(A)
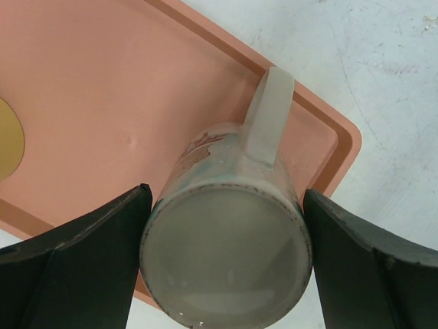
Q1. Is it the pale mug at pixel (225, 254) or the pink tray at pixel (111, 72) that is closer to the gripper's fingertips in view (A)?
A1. the pale mug

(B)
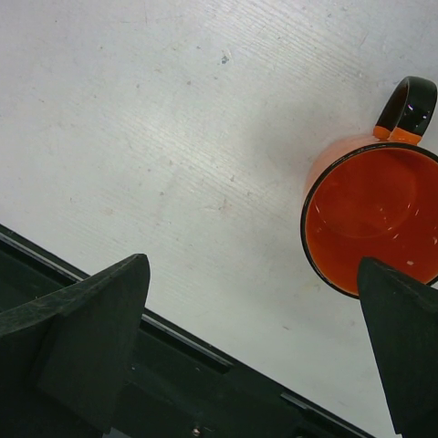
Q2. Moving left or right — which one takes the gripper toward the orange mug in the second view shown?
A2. right

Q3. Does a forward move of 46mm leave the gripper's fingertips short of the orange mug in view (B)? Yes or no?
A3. yes

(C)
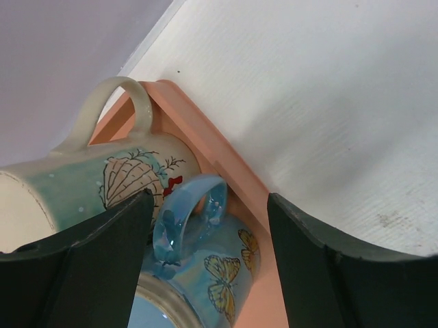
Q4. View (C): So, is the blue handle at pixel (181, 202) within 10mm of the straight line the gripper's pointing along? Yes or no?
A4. no

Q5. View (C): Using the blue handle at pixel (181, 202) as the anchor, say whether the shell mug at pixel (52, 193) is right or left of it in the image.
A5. left

